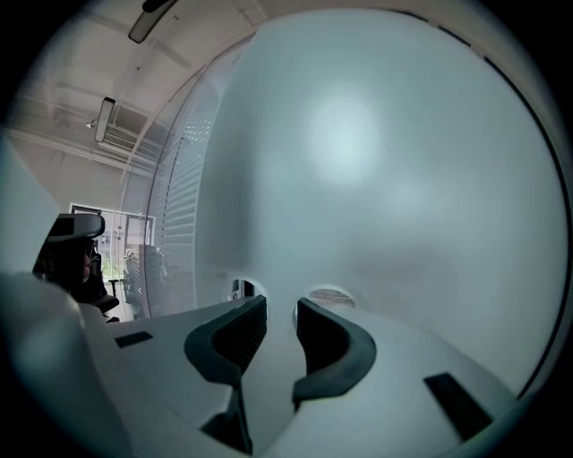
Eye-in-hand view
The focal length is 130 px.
how far away is the frosted door @ (377, 161) from the camera in this shot
(Unit: mm) Answer in a sentence. -> The camera sees the frosted door @ (377, 161) at a depth of 155mm.
Any idea how far the surface at (257, 145) is from the frosted door @ (377, 161), in mm? Answer in a sentence. -> Taking depth into account, the surface at (257, 145) and the frosted door @ (377, 161) are 200mm apart.
Which of the surface at (219, 160) and the surface at (185, 138) is at the front, depth-wise? Answer in a sentence. -> In the comparison between the surface at (219, 160) and the surface at (185, 138), the closer to the camera is the surface at (219, 160).
Depth of the surface at (227, 186) from the viewer, in mm? Answer in a sentence. -> The distance from the camera to the surface at (227, 186) is 220mm.
Need to know the nearer one: the surface at (350, 112) or the surface at (228, 126). Answer in a sentence. -> Of the surface at (350, 112) and the surface at (228, 126), the camera is closer to the surface at (350, 112).
If you measured straight from the surface at (185, 138) to the surface at (228, 126) with a ruler, what would you get, in mm? Answer in a sentence. -> The real-world distance between the surface at (185, 138) and the surface at (228, 126) is approximately 211mm.
depth of the surface at (306, 128)
(Unit: mm) Answer in a sentence. -> The camera's distance to the surface at (306, 128) comes out to 198mm.
